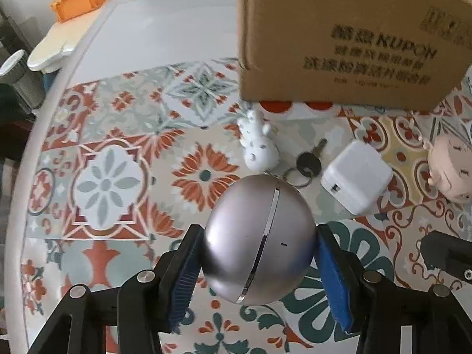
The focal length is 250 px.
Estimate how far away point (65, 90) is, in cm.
23.9
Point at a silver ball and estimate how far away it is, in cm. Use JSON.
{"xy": [259, 240], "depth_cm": 9.4}
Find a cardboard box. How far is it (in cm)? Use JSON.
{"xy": [345, 23], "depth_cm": 14.5}
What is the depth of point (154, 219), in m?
0.174
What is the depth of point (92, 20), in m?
0.792
